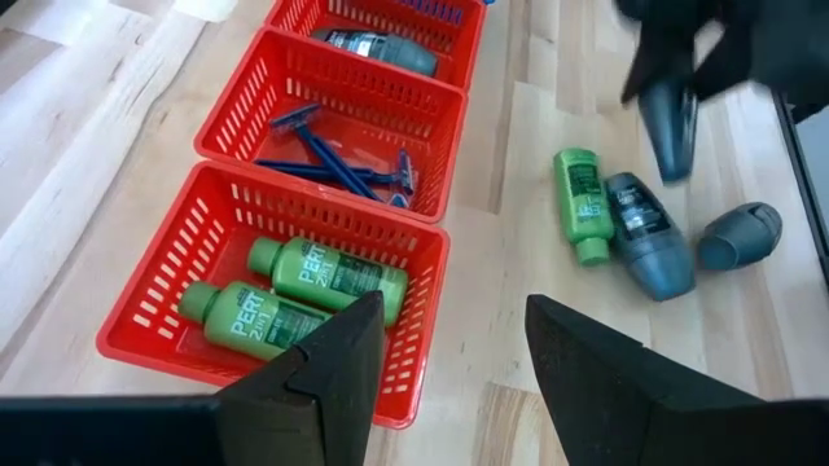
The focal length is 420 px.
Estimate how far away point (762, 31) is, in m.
0.236
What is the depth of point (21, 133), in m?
0.279
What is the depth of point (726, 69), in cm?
29.9
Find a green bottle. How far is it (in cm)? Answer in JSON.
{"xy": [583, 205], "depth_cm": 33.1}
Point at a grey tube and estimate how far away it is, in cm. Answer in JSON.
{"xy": [382, 51], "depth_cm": 31.6}
